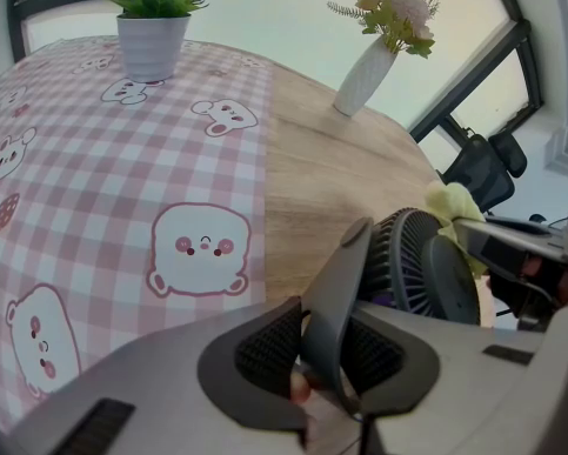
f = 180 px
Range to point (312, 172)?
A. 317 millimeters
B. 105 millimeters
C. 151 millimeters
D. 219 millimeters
D

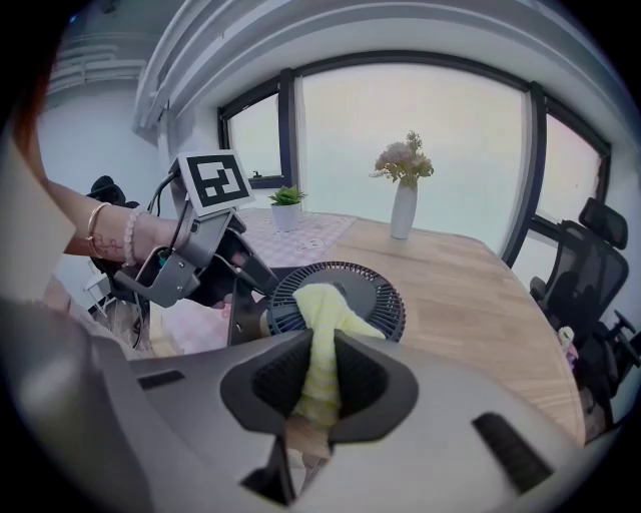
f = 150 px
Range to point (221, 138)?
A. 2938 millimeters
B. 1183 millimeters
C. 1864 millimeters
B

